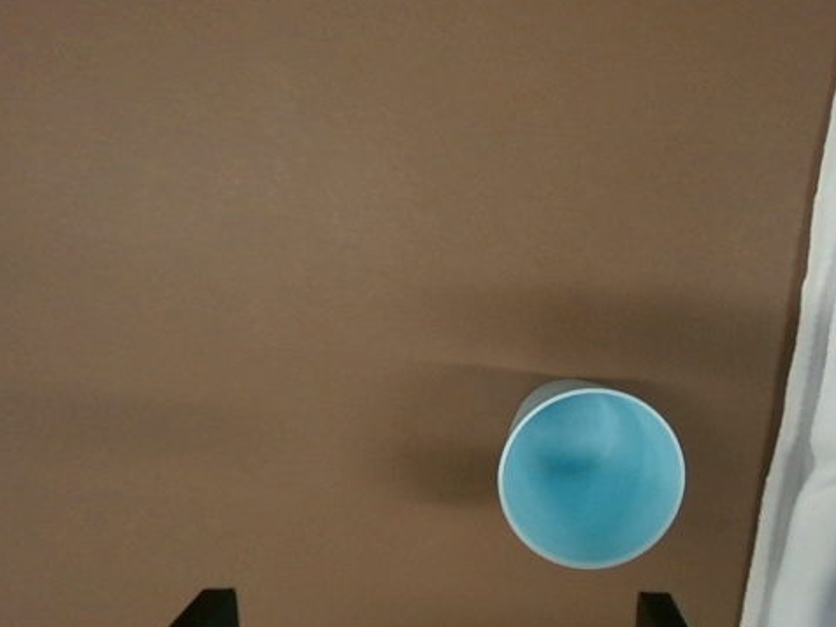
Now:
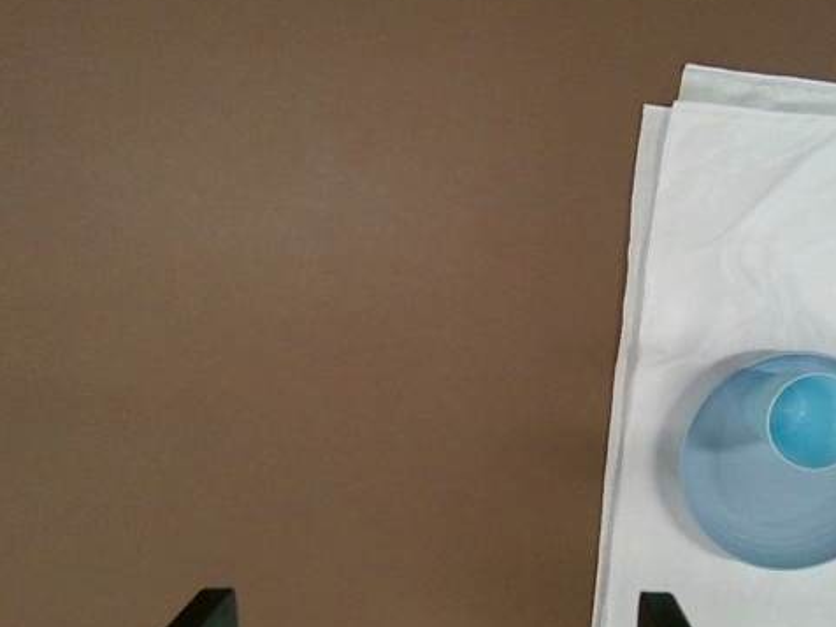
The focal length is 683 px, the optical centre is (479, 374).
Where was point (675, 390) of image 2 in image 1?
out of view
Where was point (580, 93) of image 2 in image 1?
[739, 9]
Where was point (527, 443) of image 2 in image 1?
[611, 602]
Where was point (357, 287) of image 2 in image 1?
[330, 336]
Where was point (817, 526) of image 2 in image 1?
out of view
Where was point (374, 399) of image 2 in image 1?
[356, 526]
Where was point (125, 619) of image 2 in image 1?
out of view
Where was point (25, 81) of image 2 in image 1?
out of view
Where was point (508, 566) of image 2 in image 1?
out of view
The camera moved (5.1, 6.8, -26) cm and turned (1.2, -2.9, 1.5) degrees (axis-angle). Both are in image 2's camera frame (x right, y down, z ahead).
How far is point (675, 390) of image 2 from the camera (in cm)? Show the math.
Same point in image 1: out of view, so can't triangulate
Depth by eye ~ 61.4 cm
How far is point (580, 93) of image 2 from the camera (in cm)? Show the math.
Same point in image 1: (739, 9)
Lens distortion: small
Without the rotation = (739, 9) rotated by (-1.2, 2.9, -1.5) degrees = (767, 13)
Disparity in x = 767 - 580 = 187 px
Pixels from centre = 767 - 479 = 288 px
Depth = (focal length * move right - pixels from centre * move ahead) / disparity = (683 * 5.1 - 288 * (-26)) / 187 = (3483.3 - (-7488)) / 187 = 10971.3 / 187 = 58.7 cm
